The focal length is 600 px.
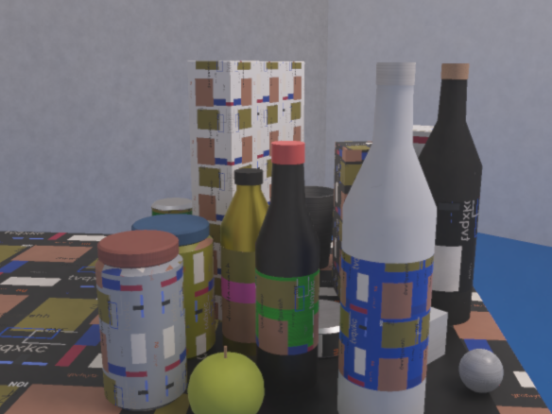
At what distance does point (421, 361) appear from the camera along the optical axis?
0.49 m

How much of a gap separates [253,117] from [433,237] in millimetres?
295

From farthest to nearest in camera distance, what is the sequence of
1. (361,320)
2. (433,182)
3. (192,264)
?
1. (433,182)
2. (192,264)
3. (361,320)

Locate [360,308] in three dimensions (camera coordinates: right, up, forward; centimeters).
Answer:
(6.8, -8.2, 47.9)

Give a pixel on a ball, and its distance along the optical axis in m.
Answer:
(481, 370), 0.540 m

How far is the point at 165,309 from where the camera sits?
515 mm

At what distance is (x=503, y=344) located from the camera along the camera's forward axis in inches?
25.77

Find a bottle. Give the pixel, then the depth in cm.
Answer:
[453, 197], 66.5 cm

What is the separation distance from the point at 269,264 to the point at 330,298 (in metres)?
0.27

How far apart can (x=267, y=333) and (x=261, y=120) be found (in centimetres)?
27.2

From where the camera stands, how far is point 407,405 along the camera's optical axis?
1.618 ft

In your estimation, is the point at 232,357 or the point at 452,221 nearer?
the point at 232,357

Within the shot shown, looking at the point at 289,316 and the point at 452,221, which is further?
the point at 452,221

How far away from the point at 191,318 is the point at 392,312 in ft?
0.74

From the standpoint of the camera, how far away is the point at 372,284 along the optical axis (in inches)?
18.45

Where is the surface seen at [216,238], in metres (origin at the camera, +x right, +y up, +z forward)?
(-0.068, -0.037, 0.694)

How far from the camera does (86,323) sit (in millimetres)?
710

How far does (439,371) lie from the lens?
23.47 inches

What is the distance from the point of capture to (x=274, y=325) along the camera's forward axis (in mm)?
543

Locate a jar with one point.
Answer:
[142,319]
